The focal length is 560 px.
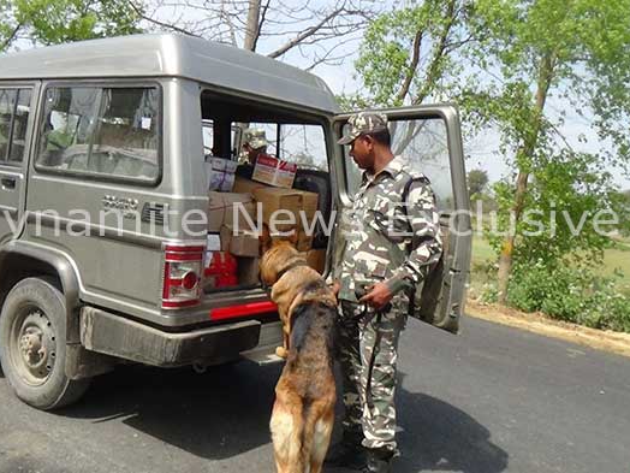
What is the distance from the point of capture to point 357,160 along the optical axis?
10.4 feet

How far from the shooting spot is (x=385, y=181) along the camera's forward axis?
122 inches

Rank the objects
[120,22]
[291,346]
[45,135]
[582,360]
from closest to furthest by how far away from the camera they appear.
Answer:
1. [291,346]
2. [45,135]
3. [582,360]
4. [120,22]

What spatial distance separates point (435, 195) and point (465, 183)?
0.18 meters

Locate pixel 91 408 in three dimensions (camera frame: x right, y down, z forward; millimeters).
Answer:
(-1478, 1141, 3633)

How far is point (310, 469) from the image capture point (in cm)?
275

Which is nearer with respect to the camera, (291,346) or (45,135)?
(291,346)

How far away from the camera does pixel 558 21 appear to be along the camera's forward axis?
27.4 feet

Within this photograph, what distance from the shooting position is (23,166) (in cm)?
356

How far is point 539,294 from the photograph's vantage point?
9012 mm

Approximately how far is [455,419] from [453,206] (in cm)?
173

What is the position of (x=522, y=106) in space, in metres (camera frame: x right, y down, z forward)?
(3.20, -2.01, 8.95)

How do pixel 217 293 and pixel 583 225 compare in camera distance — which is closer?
pixel 217 293

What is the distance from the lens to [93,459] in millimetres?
3005

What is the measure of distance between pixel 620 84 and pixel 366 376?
25.2ft

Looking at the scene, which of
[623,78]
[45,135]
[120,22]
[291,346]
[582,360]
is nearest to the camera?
[291,346]

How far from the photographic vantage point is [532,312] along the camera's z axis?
904cm

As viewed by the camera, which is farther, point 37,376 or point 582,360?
point 582,360

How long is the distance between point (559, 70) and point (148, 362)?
8106 millimetres

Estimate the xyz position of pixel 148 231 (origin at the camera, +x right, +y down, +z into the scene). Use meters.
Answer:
(-0.89, -0.03, 2.96)

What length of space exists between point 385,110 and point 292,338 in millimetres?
1573

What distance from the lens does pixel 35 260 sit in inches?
138

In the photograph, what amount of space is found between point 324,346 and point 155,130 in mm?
1472
